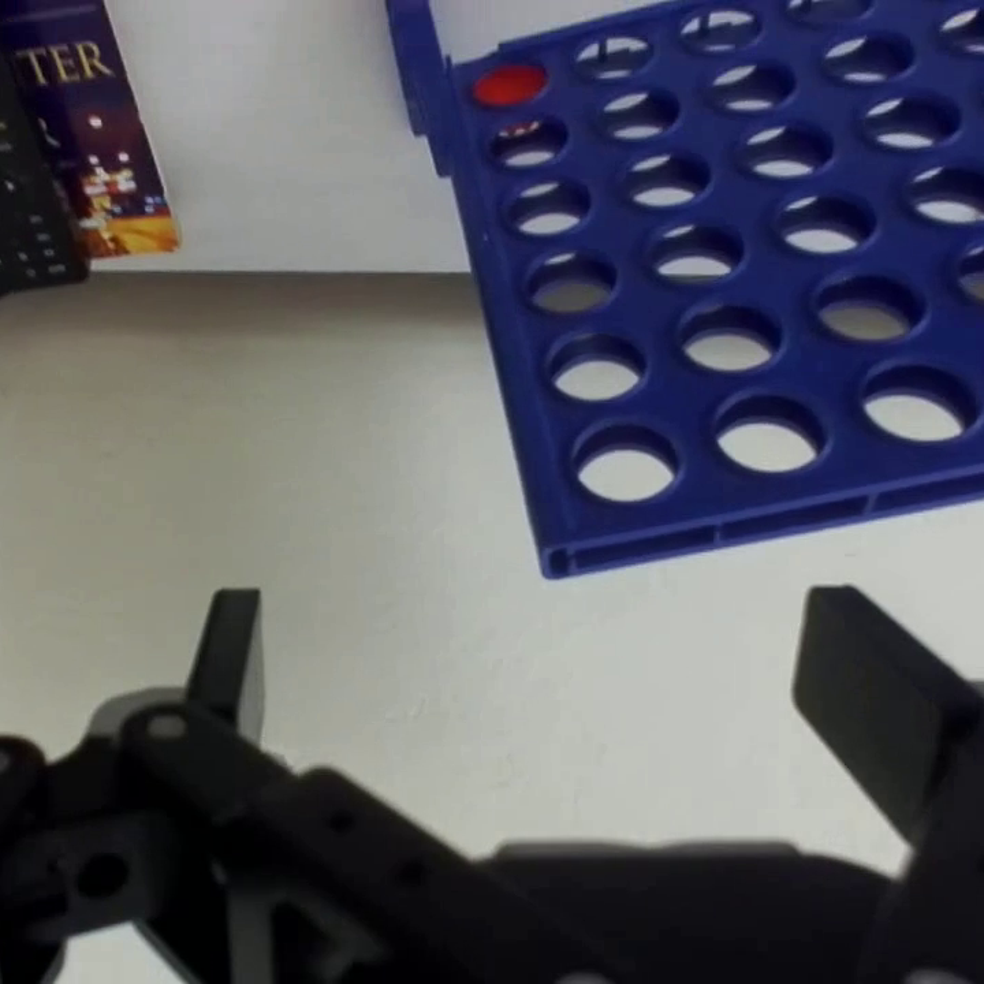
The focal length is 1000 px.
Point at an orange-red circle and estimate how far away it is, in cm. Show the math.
Position in the image: (510, 85)
Endpoints: (473, 89), (546, 80)
Size in pixels = sqrt((546 - 473)^2 + (89 - 80)^2) = 74 px
Actual size: about 2.4 cm
Distance = focal length * actual size / size in pixels = 1000 * 2.4 / 74 = 32.4 cm
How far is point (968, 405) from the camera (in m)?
0.236
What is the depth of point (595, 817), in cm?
40.2
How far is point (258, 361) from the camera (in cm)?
48.9
